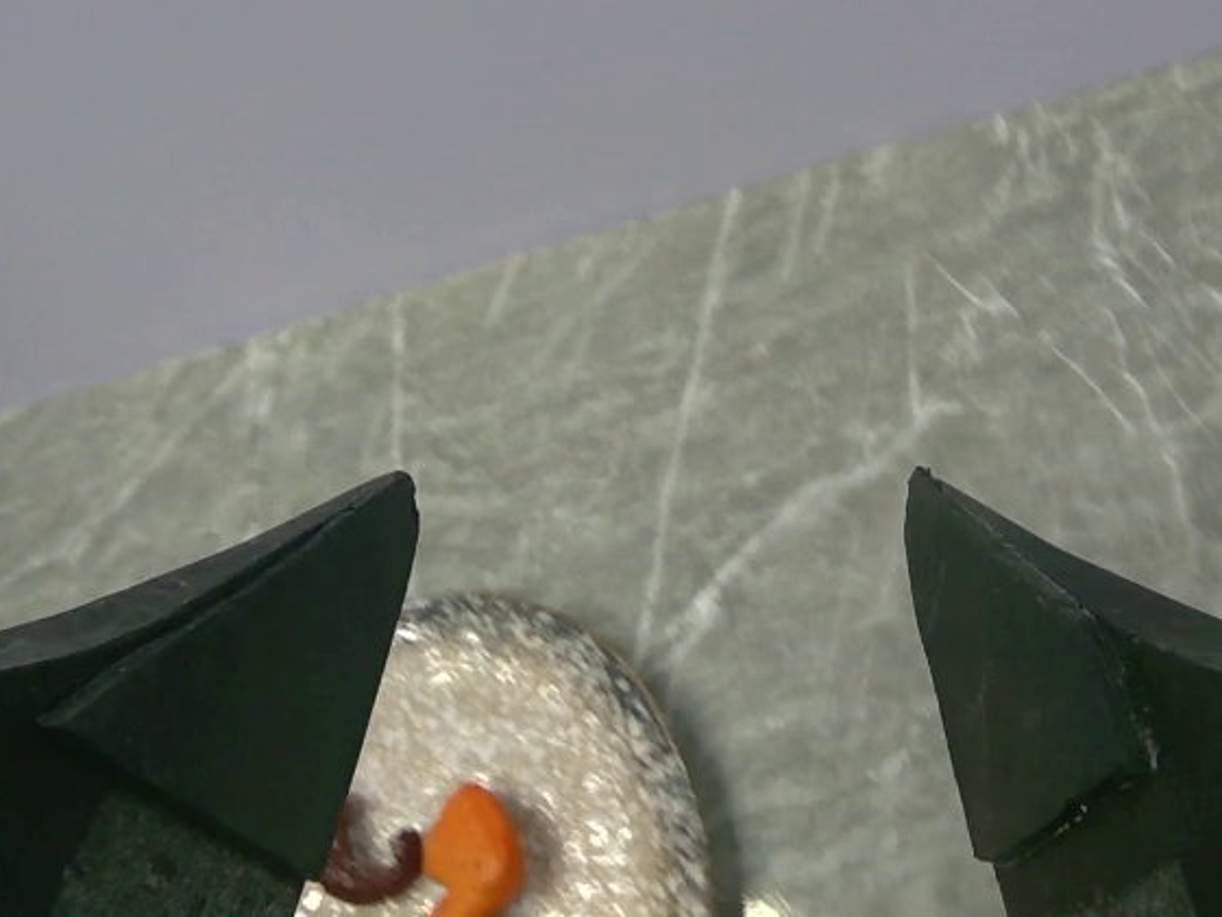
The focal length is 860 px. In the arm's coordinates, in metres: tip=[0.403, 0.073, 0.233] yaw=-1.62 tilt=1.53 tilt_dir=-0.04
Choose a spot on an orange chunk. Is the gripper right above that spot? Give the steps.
Orange chunk: at (478, 846)
Where the gripper would land: (874, 786)
Offset right in the image ≈ -0.146 m
Offset up in the image ≈ -0.018 m
Image right, in the arm's axes = (cos(yaw), sin(yaw)) = (cos(-1.62), sin(-1.62)) = (-0.049, -0.999)
Image up, in the arm's axes = (-sin(yaw), cos(yaw)) = (0.999, -0.049)
Move = offset right * image right + offset up * image up = -0.146 * (-0.049, -0.999) + (-0.018) * (0.999, -0.049) = (-0.011, 0.147) m
New position = tip + move = (0.403, 0.073) + (-0.011, 0.147) = (0.392, 0.220) m
Length of the move = sqrt((-0.011)^2 + 0.147^2) = 0.147 m
Lined up (within 0.02 m)? 0.147 >= 0.02, so no
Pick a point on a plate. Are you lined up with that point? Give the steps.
Plate: at (560, 722)
Where the gripper would land: (874, 786)
Offset right in the image ≈ -0.127 m
Offset up in the image ≈ 0.032 m
Image right, in the arm's axes = (cos(yaw), sin(yaw)) = (cos(-1.62), sin(-1.62)) = (-0.049, -0.999)
Image up, in the arm's axes = (-sin(yaw), cos(yaw)) = (0.999, -0.049)
Move = offset right * image right + offset up * image up = -0.127 * (-0.049, -0.999) + 0.032 * (0.999, -0.049) = (0.038, 0.125) m
New position = tip + move = (0.403, 0.073) + (0.038, 0.125) = (0.441, 0.198) m
Length of the move = sqrt(0.038^2 + 0.125^2) = 0.131 m
Lined up (within 0.02 m)? 0.131 >= 0.02, so no
